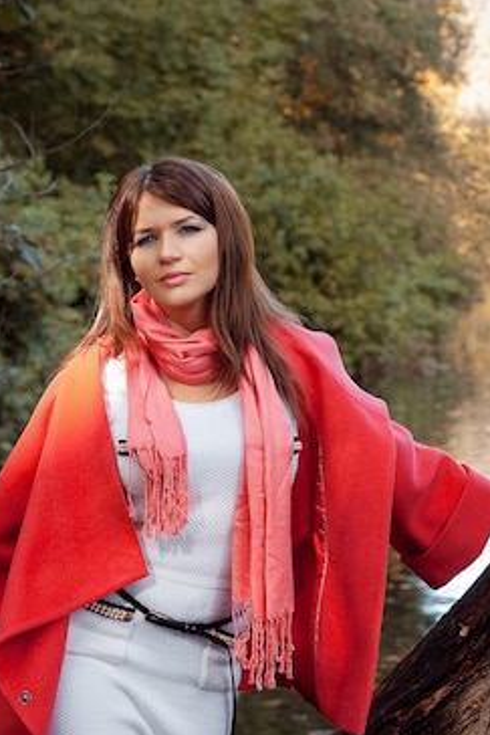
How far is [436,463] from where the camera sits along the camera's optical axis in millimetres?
2921

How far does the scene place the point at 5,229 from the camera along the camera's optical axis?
15.9 ft

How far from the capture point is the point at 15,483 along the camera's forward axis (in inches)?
112

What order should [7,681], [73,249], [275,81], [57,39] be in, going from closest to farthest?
[7,681] → [73,249] → [57,39] → [275,81]

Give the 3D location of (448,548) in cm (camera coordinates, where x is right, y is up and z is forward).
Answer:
(28, -25, 292)

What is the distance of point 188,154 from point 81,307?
418cm

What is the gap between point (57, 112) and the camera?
19.1 m

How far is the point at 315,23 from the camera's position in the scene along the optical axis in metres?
23.9

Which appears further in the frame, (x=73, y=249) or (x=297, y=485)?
(x=73, y=249)

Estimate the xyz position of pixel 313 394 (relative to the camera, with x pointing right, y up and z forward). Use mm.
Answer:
(94, -37, 2888)

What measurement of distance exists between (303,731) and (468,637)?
4.69 m

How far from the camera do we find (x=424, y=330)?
73.4ft

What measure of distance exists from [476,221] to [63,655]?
23.9 meters

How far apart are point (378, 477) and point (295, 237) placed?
57.6ft

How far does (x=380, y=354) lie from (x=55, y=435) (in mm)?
17764

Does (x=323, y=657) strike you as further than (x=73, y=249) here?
No

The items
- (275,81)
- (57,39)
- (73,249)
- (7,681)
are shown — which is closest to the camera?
(7,681)

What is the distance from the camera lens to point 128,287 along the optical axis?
2932mm

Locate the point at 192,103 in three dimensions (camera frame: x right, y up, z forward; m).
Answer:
(-0.48, 2.41, 19.25)

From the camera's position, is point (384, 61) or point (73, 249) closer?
point (73, 249)

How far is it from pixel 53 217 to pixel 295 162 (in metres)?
6.48

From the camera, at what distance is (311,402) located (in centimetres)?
289

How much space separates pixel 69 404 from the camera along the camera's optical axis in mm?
2796
